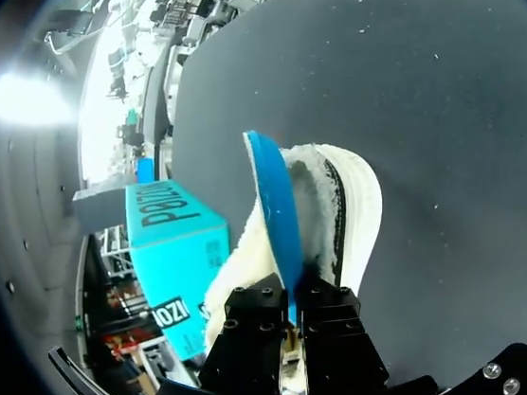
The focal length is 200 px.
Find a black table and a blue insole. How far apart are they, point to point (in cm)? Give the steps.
Black table: pixel (436, 109), depth ≈ 9.4 cm
Blue insole: pixel (269, 204), depth ≈ 9.6 cm
Difference across the image ≈ 12.0 cm
Depth difference = 9.6 - 9.4 = 0.2 cm
Straight-line distance = √(difference across the image² + depth difference²) = √(12.0² + 0.2²) = 12.0 cm
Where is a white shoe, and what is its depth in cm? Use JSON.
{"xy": [347, 209], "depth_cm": 11.7}
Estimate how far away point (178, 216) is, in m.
0.29
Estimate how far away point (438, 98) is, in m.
0.09
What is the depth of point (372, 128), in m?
0.13
